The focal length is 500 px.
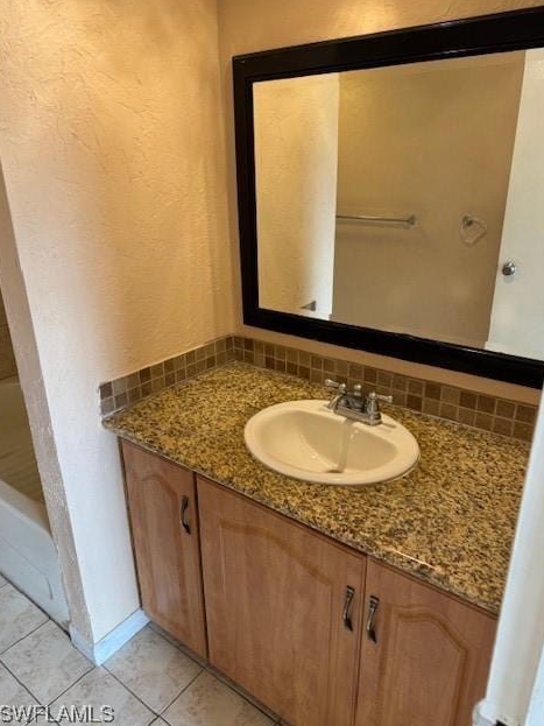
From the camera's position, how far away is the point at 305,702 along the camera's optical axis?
1.25 metres

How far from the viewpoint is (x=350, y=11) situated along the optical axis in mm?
1219

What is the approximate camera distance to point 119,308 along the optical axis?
1.40 metres

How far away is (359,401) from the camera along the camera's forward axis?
1377 mm

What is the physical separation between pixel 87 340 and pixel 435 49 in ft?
3.59

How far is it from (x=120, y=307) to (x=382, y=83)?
2.93 ft

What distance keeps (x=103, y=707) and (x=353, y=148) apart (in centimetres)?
175

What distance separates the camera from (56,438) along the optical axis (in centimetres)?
133

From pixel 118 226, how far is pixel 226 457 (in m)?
0.68

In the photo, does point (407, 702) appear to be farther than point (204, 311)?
No

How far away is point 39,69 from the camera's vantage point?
3.58 ft

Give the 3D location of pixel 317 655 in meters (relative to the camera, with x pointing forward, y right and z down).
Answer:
(1.17, 0.11, 0.68)

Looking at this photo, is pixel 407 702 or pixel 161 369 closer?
pixel 407 702

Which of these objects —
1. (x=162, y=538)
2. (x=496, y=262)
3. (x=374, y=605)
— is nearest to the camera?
(x=374, y=605)

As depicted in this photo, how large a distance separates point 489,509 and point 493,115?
856 millimetres

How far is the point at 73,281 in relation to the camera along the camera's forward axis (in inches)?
50.0

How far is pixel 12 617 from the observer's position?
1781 millimetres

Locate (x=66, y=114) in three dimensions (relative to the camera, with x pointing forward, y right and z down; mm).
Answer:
(1164, -476, -577)

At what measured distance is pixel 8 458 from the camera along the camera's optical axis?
2.21m

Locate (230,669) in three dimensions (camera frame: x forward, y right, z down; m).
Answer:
(1.43, -0.12, 0.87)

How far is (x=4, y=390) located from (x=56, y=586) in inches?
44.5

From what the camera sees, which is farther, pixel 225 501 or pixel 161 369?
pixel 161 369

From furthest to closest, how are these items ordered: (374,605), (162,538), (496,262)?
(162,538) → (496,262) → (374,605)
